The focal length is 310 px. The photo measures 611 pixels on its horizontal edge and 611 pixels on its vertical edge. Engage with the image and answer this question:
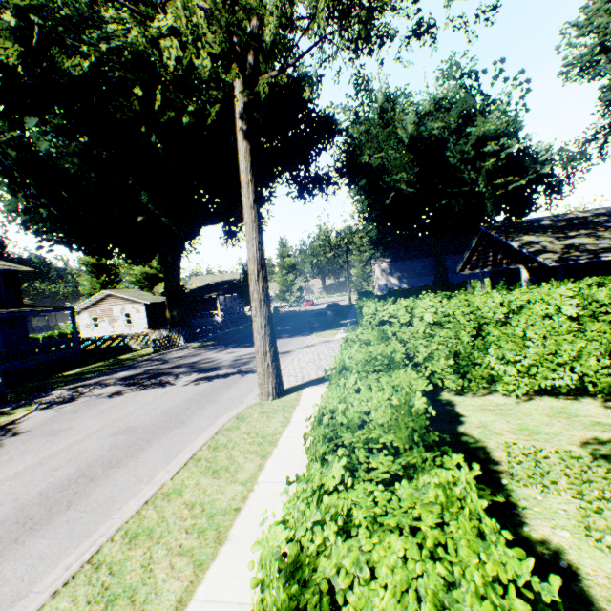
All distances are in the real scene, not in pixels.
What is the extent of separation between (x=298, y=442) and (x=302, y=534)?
5500 mm

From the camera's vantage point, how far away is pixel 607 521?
165 inches

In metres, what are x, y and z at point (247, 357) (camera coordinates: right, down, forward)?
(-3.50, 3.15, 18.52)

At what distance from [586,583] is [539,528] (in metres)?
0.79

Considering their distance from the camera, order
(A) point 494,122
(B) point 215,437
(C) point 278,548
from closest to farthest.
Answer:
(C) point 278,548 < (B) point 215,437 < (A) point 494,122

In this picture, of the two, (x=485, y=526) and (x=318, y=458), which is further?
(x=318, y=458)

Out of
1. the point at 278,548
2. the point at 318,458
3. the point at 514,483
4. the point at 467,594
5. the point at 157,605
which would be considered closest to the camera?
the point at 467,594

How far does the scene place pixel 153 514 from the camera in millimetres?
5297

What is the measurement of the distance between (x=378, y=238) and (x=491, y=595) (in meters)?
47.1

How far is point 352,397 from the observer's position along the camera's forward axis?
4.27 meters

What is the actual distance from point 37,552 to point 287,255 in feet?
212

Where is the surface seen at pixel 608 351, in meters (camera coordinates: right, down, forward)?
(7.35, 1.12, 7.41)

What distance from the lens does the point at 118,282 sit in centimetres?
5091

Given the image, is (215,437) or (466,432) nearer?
(466,432)

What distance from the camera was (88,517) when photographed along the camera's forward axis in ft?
18.3

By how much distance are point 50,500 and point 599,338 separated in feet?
41.9

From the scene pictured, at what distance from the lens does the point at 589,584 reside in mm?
3414

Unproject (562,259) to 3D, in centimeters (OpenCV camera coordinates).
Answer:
(868, -156, 1030)

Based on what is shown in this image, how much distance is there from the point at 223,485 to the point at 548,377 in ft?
26.9

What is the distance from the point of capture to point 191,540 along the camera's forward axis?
460 cm

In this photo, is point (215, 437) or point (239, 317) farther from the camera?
point (239, 317)

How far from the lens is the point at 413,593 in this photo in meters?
1.36

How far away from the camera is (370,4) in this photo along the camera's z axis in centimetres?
811
